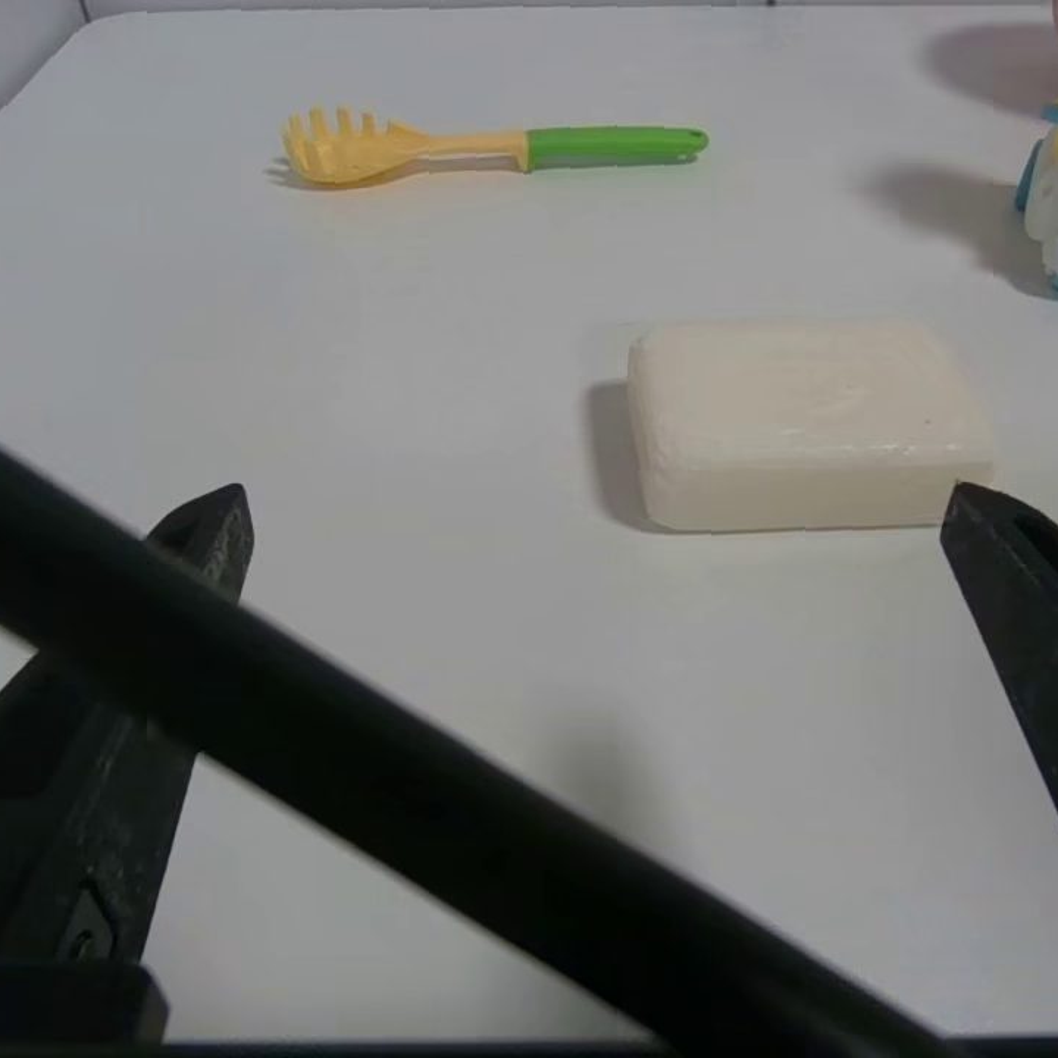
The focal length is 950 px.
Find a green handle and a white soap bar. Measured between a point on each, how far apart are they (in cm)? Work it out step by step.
Green handle: pixel (637, 144), depth ~ 38.7 cm
White soap bar: pixel (807, 423), depth ~ 23.3 cm
Gap across the image ~ 13.5 cm
Depth gap = 38.7 - 23.3 = 15.4 cm
Total distance = sqrt(gap across the image**2 + depth gap**2) = sqrt(13.5**2 + 15.4**2) = 20.5 cm
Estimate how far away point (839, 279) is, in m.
0.332
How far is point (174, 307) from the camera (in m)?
0.323
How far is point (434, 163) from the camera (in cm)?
39.9
